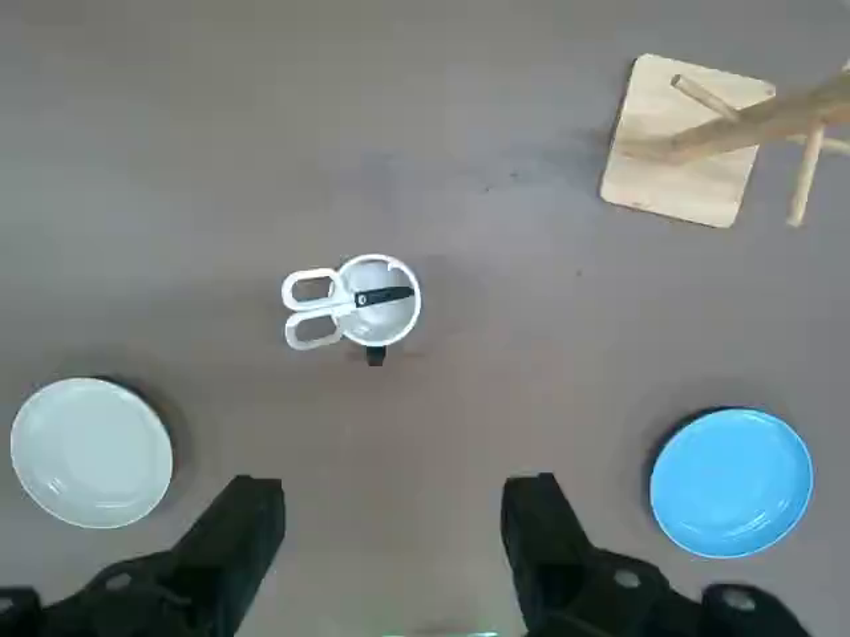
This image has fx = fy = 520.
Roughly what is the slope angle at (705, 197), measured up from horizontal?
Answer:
1°
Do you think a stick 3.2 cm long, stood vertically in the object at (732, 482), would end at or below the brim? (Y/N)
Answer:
N
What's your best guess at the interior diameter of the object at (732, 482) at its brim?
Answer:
18.3 cm
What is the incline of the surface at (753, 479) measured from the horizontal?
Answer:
4°
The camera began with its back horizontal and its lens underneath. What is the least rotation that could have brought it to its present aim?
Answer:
10°
